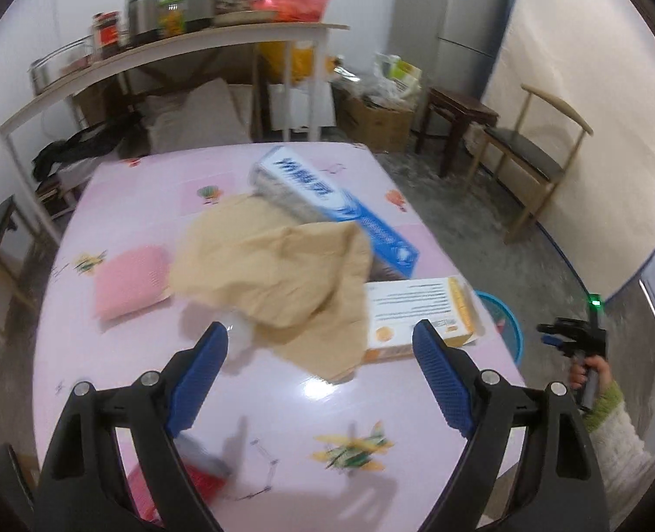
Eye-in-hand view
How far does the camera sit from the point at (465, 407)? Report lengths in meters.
0.065 m
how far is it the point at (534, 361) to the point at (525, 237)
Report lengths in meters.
0.716 m
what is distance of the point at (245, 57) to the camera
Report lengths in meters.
1.152 m
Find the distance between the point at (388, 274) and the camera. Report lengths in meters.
0.292 m
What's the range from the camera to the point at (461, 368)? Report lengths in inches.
3.1 in
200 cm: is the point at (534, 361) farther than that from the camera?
no
